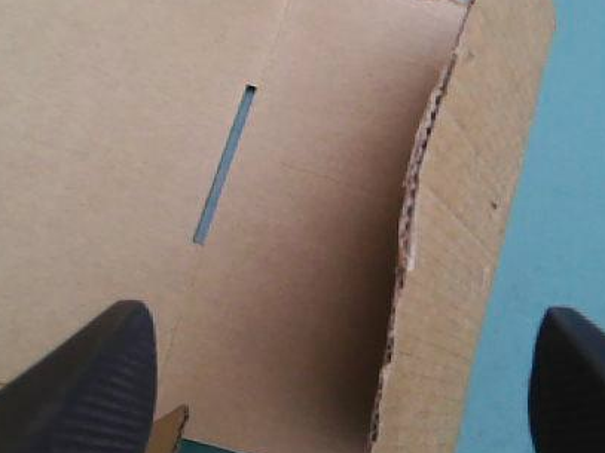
My fingers vs the box at 136,97: how far apart, left to right? I need it in inches. No need to be exact. Digits only. Positive means right.
-3
What's the forward offset of the box at 136,97 from the fingertips along the tool axis? I need it in inches. No need to be exact. Digits only.
6
